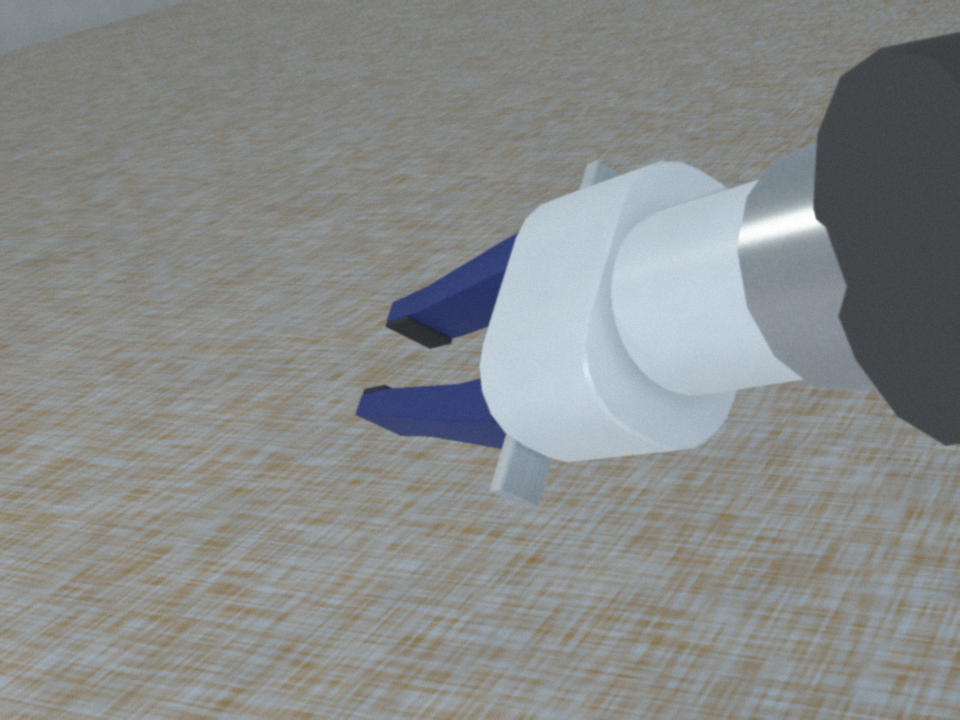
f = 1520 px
Operator: Looking at this photo, what's the depth of point column 902, row 403 (centimeters)?
Robot: 29.7 cm
Operator: Between point column 894, row 162 and point column 766, row 463, which is further from where the shot was taken?
Robot: point column 766, row 463
Operator: Where along the depth axis is point column 466, row 138, counting from the camera (centimeters)?
Robot: 233.4 cm
Operator: distance camera point column 552, row 433
(Unit: centimeters)
Robot: 40.4 cm
